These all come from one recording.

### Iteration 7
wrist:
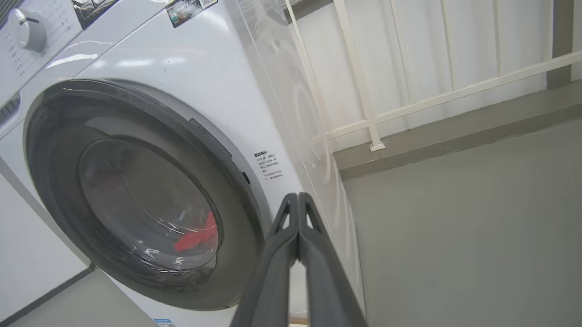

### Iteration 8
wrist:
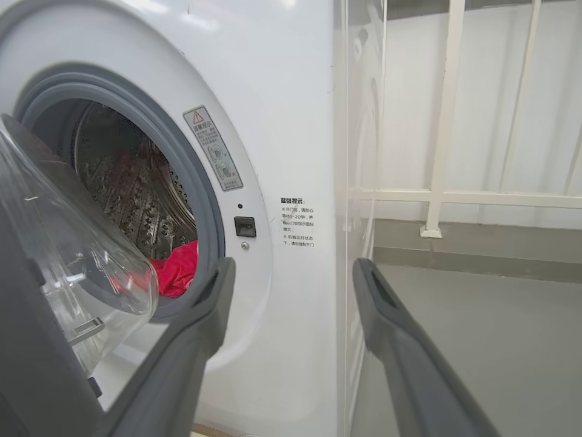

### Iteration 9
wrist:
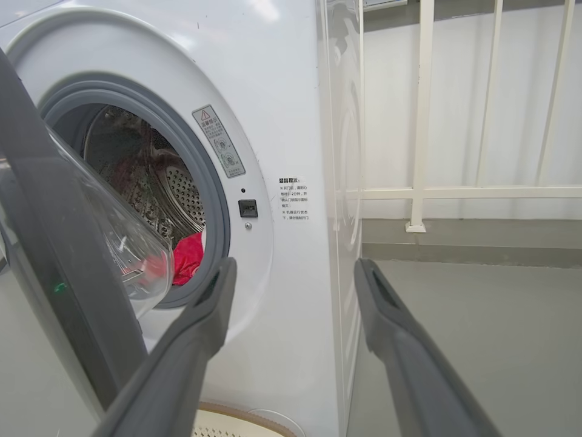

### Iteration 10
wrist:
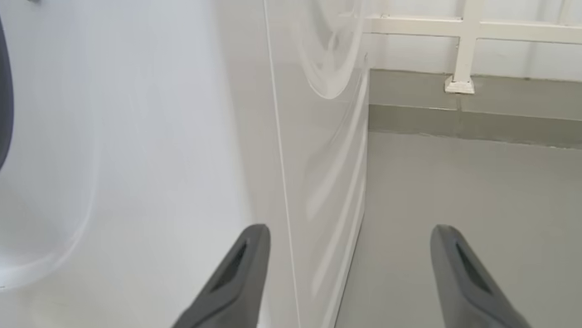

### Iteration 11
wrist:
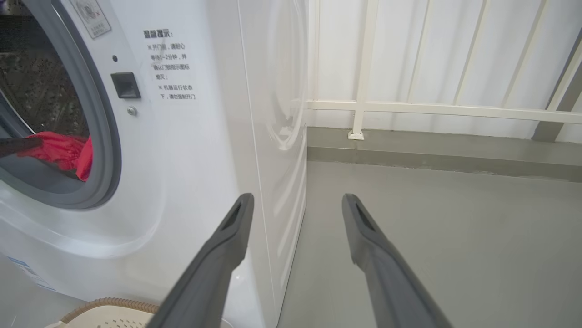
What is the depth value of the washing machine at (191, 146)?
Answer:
0.190 m
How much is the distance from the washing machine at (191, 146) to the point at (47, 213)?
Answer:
0.347 m
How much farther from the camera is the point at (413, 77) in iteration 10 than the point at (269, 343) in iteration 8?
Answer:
0.825 m
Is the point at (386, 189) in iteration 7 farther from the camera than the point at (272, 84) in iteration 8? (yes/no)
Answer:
yes
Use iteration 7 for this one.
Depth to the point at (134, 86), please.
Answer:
0.286 m
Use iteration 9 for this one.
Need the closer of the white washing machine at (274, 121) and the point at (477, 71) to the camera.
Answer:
the white washing machine at (274, 121)
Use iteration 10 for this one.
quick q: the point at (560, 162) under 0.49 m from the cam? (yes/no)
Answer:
no
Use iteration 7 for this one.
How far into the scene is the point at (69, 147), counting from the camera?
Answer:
0.363 m
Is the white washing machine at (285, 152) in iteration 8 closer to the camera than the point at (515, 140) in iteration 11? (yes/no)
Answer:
yes
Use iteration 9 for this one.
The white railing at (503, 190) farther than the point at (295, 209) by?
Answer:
0.785 m
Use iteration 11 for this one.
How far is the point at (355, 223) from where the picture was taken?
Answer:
0.089 m
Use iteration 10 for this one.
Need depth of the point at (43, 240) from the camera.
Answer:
0.312 m
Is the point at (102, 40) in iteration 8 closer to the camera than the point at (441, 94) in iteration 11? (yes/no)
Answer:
yes
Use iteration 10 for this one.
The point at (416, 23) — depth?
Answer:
1.044 m
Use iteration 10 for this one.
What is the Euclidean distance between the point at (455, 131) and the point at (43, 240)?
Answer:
0.907 m
